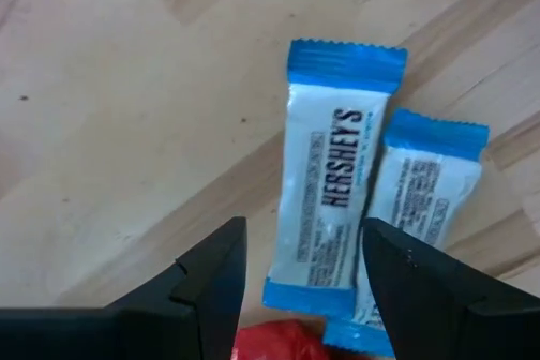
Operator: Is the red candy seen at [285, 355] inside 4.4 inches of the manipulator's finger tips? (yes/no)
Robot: yes
